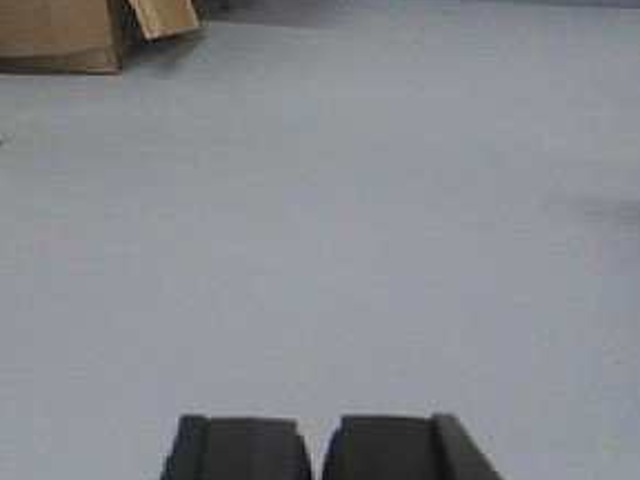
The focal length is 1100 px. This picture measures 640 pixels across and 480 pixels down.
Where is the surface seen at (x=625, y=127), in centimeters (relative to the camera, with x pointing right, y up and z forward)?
(60.4, 22.3, 218.2)

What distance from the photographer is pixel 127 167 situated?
2.00 m

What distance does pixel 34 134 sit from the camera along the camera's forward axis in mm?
2101

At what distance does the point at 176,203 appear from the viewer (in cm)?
190.4

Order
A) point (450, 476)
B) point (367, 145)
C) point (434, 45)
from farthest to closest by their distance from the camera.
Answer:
point (434, 45) → point (367, 145) → point (450, 476)

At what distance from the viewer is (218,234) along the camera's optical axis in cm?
182.8

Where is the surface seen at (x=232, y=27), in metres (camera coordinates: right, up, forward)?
(-0.206, 0.498, 2.569)

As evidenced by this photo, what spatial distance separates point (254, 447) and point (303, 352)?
1461 mm

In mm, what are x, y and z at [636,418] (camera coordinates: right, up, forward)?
(421, -238, 1481)

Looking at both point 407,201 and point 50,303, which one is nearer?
point 50,303

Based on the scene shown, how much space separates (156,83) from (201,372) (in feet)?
3.11

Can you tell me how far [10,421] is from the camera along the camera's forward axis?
1444mm

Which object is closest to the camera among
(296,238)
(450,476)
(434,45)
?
(450,476)

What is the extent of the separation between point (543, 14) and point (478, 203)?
92.5cm

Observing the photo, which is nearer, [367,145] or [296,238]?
[296,238]

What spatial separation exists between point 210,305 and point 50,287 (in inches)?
9.90

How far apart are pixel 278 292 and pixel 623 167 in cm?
74.8

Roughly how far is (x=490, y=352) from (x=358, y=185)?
493mm

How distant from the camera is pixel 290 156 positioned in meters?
2.06

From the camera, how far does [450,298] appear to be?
1.69 metres

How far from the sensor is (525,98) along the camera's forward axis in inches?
89.59

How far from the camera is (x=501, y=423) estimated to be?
146.6 cm
